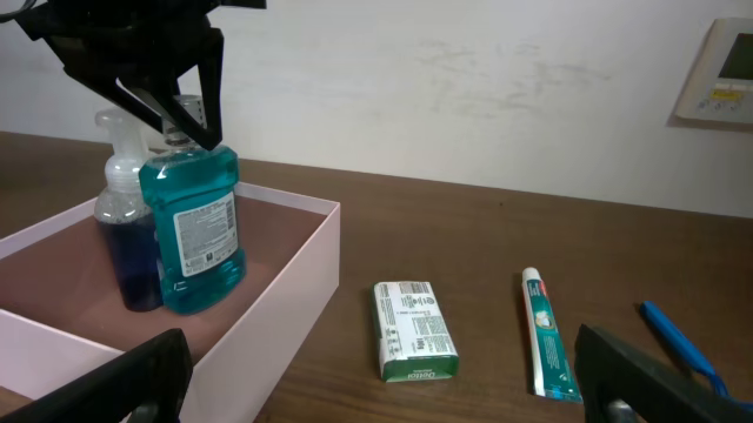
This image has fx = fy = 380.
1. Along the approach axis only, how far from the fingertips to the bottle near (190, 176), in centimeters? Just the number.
18.9
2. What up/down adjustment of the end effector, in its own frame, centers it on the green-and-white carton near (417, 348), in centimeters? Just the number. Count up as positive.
-13.8
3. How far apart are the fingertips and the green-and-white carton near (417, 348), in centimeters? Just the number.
20.0
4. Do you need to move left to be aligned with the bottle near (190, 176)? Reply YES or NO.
YES
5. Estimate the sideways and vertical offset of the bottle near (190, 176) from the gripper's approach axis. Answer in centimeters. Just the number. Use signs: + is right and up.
[-13.5, -2.2]
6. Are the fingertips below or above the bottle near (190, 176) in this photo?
below
